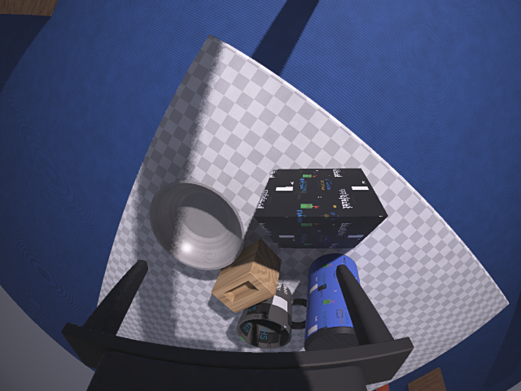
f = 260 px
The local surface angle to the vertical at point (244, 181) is 90°.
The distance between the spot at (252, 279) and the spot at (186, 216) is 12 cm.
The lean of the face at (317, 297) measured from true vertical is 0°.
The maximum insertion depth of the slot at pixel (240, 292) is 1 cm.
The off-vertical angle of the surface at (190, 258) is 27°.
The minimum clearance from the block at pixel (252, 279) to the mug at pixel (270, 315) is 1 cm.
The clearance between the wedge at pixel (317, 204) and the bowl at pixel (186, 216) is 3 cm.
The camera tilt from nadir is 26°.
